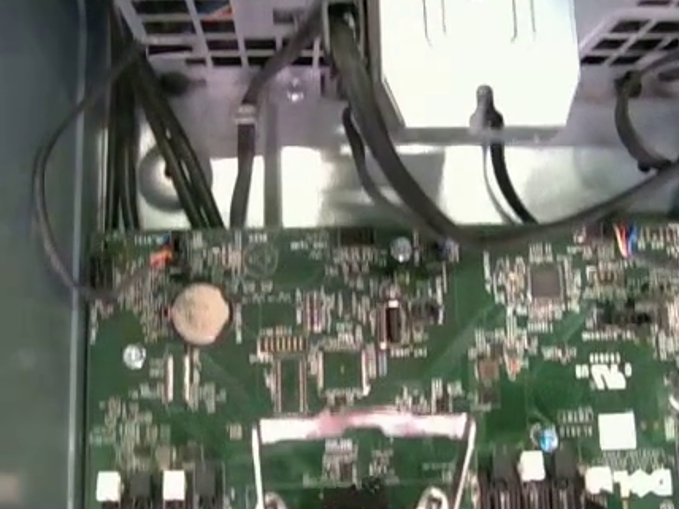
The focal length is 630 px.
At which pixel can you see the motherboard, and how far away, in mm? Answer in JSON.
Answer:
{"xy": [292, 295], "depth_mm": 223}

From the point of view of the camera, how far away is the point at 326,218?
24.1 cm

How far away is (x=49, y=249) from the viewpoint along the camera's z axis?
181 millimetres

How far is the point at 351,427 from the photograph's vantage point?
0.714ft

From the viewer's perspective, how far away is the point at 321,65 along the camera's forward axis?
0.24 meters

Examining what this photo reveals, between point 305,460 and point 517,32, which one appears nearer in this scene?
point 517,32

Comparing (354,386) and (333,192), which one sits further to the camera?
(333,192)

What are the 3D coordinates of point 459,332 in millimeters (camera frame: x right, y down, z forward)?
(42, 28, 225)

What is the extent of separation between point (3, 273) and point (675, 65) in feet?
0.82

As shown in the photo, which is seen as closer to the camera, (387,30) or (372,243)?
(387,30)

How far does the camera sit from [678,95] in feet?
0.85

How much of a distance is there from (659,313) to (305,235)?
13.1cm

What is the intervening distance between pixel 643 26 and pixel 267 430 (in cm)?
18.8

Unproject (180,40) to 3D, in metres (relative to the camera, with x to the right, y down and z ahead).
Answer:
(-0.055, -0.074, 0.214)

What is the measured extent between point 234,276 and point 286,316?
0.91 inches

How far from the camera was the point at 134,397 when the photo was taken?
0.21 m

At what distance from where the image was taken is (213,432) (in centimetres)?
21.5

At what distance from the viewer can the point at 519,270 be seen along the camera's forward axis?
22.9 cm
